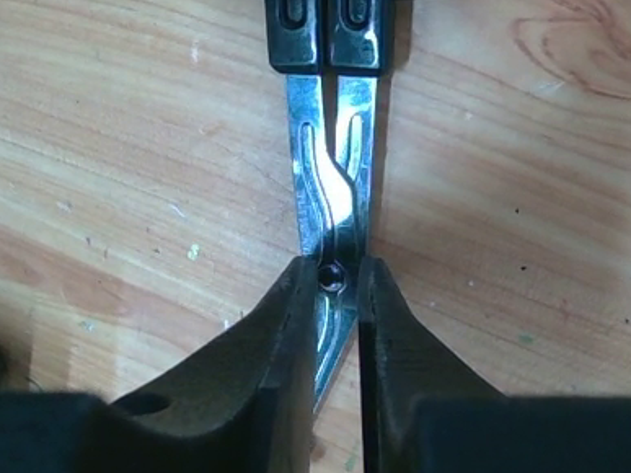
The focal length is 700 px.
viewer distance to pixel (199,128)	16 cm
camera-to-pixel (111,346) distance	19 cm
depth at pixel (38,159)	18 cm
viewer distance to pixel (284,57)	13 cm
